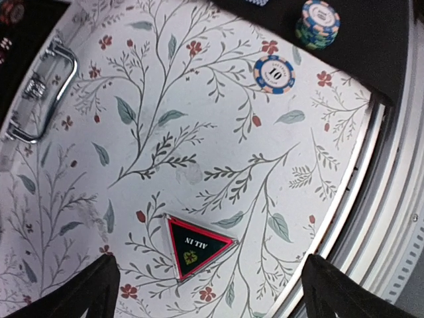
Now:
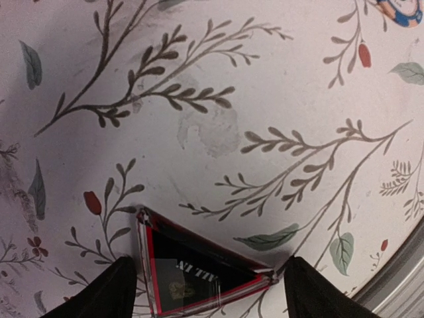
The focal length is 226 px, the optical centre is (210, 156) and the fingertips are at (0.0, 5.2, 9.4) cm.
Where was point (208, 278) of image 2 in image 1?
[202, 246]
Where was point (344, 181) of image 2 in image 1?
[261, 184]
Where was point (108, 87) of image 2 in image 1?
[143, 162]
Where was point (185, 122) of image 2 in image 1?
[178, 172]
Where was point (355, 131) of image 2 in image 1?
[259, 159]
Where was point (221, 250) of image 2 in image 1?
[206, 230]
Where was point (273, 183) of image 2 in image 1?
[222, 192]
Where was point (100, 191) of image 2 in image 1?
[144, 209]
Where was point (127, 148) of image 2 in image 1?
[155, 187]
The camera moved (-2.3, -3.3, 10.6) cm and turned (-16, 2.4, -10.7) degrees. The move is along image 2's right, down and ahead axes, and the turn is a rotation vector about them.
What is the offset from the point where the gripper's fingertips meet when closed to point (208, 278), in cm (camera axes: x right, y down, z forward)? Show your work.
Match in image 1: (202, 246)
Lens distortion: large, but it has little effect on this depth
Without the rotation = (202, 246) rotated by (16, -2.4, 10.7) degrees = (183, 175)
Parallax in y = 175 - 278 = -103 px
Pixels from centre = 175 - 156 = 19 px
Depth = (focal length * move down - pixels from centre * move ahead) / parallax = (226 * (-3.3) - 19 * 10.6) / (-103) = (-745.8 - 201.4) / (-103) = -947.2 / (-103) = 9.2 cm
Right of the camera ≈ -0.1 cm
Down from the camera ≈ 5.5 cm
From the fingertips = (right, down, depth) - fingertips = (-0.1, 5.5, 9.2) - (0.0, 5.2, 9.4) = (-0.1, 0.3, -0.2) cm
Between the fingers? yes
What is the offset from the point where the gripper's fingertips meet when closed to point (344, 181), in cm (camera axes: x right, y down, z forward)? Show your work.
Match in image 1: (261, 184)
Lens distortion: too large to triangulate
Depth by eye ≈ 8.7 cm
Right of the camera ≈ 5.9 cm
Down from the camera ≈ 1.1 cm
From the fingertips = (right, down, depth) - fingertips = (5.9, 1.1, 8.7) - (0.0, 5.2, 9.4) = (5.9, -4.1, -0.7) cm
Between the fingers? no
